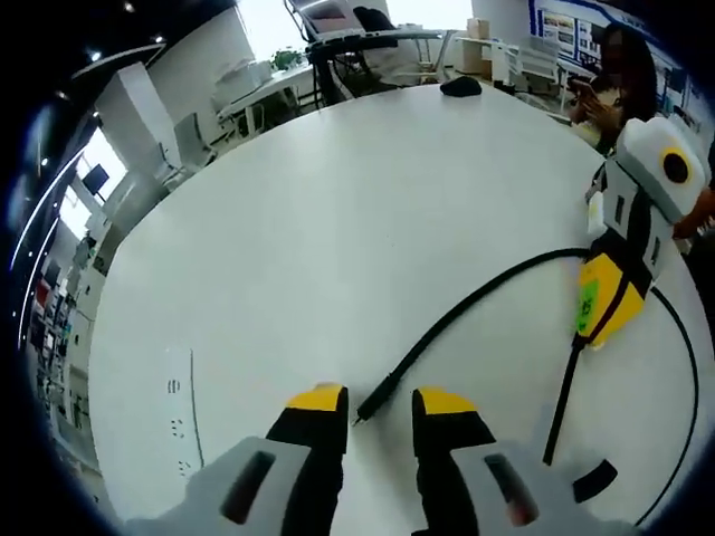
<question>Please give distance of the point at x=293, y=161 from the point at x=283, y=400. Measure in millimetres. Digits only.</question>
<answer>281</answer>
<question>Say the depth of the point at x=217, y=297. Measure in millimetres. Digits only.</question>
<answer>183</answer>
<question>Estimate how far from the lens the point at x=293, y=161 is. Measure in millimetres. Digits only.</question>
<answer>276</answer>
